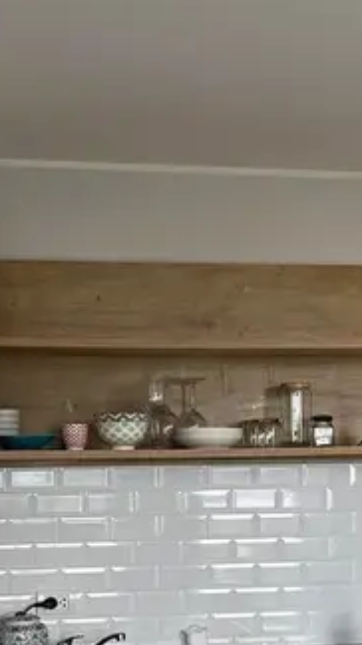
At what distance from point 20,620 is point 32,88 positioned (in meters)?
1.46

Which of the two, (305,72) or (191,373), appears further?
(191,373)

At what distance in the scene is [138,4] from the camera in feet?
7.58

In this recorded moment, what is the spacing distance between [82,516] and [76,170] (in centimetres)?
107

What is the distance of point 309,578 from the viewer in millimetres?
3382

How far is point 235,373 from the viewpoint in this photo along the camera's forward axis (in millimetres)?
3461

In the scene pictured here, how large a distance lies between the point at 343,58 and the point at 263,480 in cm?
134

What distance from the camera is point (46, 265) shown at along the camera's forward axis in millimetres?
3378

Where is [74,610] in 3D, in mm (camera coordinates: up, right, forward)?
(-871, -323, 3246)

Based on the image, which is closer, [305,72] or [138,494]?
[305,72]

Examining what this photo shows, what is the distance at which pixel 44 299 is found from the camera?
11.1 ft

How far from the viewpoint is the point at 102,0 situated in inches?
90.2

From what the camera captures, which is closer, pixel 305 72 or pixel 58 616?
pixel 305 72

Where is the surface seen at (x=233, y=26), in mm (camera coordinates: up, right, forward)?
(627, 112, 2440)

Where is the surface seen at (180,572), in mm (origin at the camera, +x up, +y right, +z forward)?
(-768, -2, 3315)

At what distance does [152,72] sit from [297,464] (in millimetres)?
1342

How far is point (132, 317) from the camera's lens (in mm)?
3415

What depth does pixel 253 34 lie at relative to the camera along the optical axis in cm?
249

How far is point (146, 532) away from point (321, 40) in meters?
1.54

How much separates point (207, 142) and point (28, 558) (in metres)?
1.34

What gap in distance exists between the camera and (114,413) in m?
3.35
